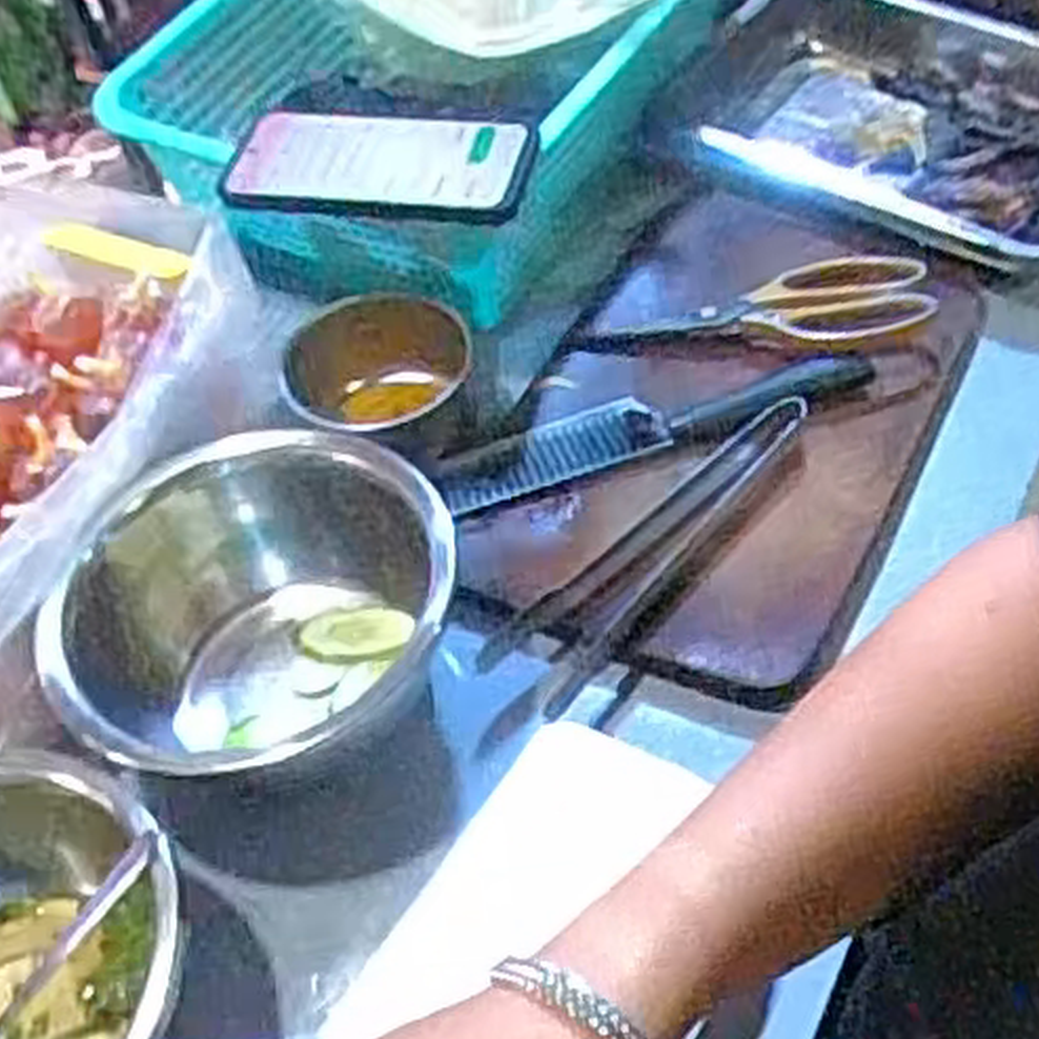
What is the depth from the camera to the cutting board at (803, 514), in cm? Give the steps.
Edges: (720, 191), (500, 667)
Actual size across the view ~ 29.6 cm
Apparent size = sqrt((720 - 500)**2 + (667 - 191)**2) = 524 px
Focal length ~ 1280 px
Depth = focal length * actual size / apparent size = 1280 * 29.6 / 524 = 72.3 cm
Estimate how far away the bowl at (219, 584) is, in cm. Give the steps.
Edges: (43, 605), (451, 602)
Actual size across the view ~ 19.6 cm
Apparent size = sqrt((451 - 43)**2 + (605 - 602)**2) = 408 px
Depth = focal length * actual size / apparent size = 1280 * 19.6 / 408 = 61.5 cm
